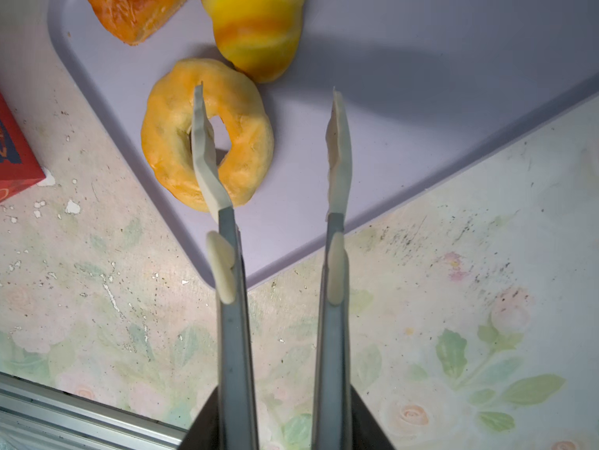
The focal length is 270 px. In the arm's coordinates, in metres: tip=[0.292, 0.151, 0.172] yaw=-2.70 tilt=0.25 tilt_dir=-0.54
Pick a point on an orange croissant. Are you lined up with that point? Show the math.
Orange croissant: pixel (256, 26)
Spot straight below the gripper: (300, 262)
Offset right in the image ≈ -0.029 m
Offset up in the image ≈ 0.155 m
Image right, in the arm's axes = (cos(yaw), sin(yaw)) = (cos(-2.70), sin(-2.70)) = (-0.904, -0.427)
Image up, in the arm's axes = (-sin(yaw), cos(yaw)) = (0.427, -0.904)
Move = offset right × image right + offset up × image up = -0.029 × (-0.904, -0.427) + 0.155 × (0.427, -0.904) = (0.092, -0.128) m
Target = tip + move = (0.292, 0.151) + (0.092, -0.128) = (0.384, 0.023) m
Distance to move = √(0.092² + (-0.128)²) = 0.158 m
Lined up (within 0.02 m)? 0.158 ≥ 0.02, so no
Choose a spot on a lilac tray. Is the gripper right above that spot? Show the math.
Lilac tray: pixel (450, 74)
Spot straight below the gripper: (300, 262)
Offset right in the image ≈ 0.106 m
Offset up in the image ≈ 0.137 m
Image right, in the arm's axes = (cos(yaw), sin(yaw)) = (cos(-2.70), sin(-2.70)) = (-0.904, -0.427)
Image up, in the arm's axes = (-sin(yaw), cos(yaw)) = (0.427, -0.904)
Move = offset right × image right + offset up × image up = 0.106 × (-0.904, -0.427) + 0.137 × (0.427, -0.904) = (-0.037, -0.169) m
Target = tip + move = (0.292, 0.151) + (-0.037, -0.169) = (0.255, -0.018) m
Distance to move = √((-0.037)² + (-0.169)²) = 0.173 m
Lined up (within 0.02 m)? 0.173 ≥ 0.02, so no
